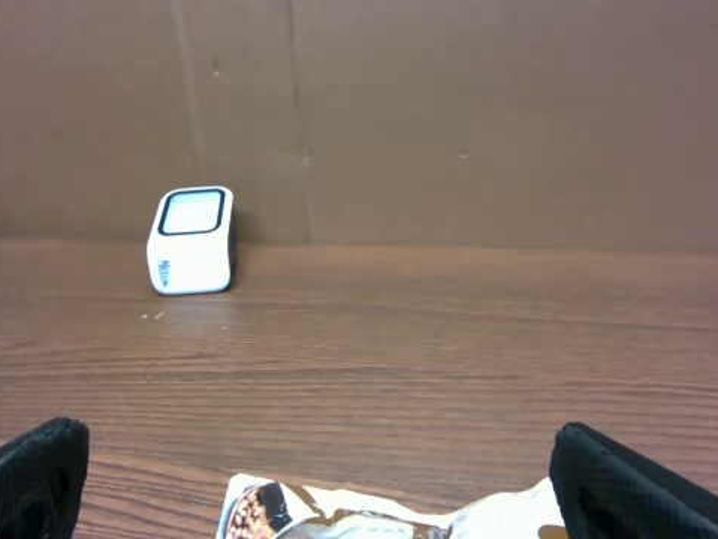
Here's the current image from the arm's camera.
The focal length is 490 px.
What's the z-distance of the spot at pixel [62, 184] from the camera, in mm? 674 millimeters.
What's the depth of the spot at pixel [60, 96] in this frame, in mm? 612 millimeters.
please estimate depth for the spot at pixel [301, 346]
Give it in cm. 44.0 centimeters.
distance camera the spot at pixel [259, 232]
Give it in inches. 25.9 inches.
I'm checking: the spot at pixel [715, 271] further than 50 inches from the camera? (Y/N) N.
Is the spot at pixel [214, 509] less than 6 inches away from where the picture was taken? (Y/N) N.
